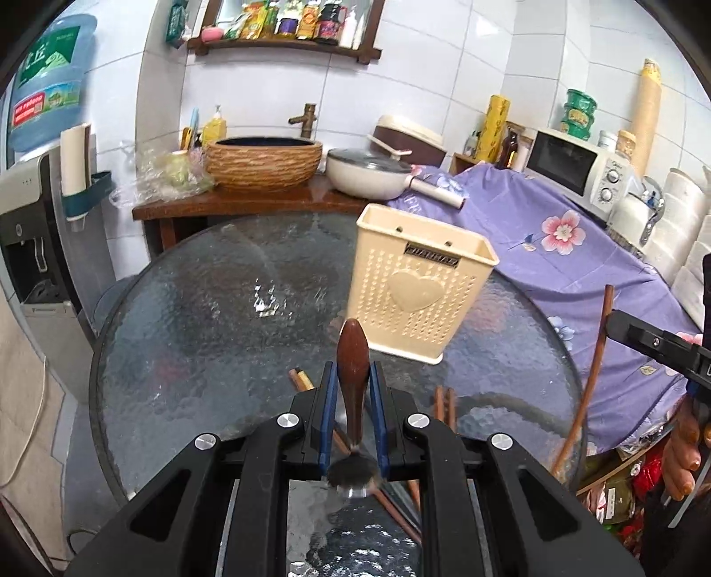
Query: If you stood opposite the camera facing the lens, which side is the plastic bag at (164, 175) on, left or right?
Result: Right
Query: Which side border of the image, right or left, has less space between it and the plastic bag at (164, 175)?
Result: Left
